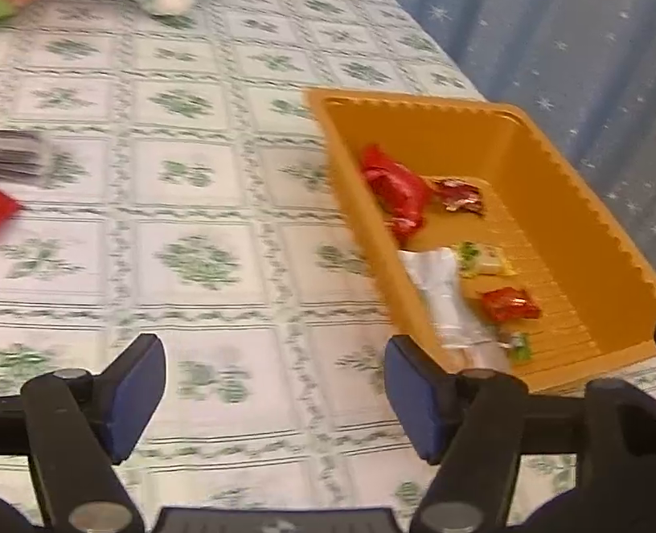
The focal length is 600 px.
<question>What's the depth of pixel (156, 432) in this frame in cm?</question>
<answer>Seen from the camera, pixel (156, 432) lies at a depth of 29.0 cm.</answer>
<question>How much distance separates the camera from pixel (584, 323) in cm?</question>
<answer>The picture puts pixel (584, 323) at a depth of 42.9 cm.</answer>
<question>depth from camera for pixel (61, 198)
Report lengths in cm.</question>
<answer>Pixel (61, 198) has a depth from the camera of 37.7 cm.</answer>
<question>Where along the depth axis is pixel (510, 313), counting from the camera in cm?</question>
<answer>Pixel (510, 313) lies at roughly 39.7 cm from the camera.</answer>
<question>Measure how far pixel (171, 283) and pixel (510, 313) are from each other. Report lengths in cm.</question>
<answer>The estimated distance from pixel (510, 313) to pixel (171, 283) is 22.4 cm.</answer>
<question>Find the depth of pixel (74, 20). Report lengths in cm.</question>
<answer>The z-distance from the camera to pixel (74, 20) is 54.2 cm.</answer>
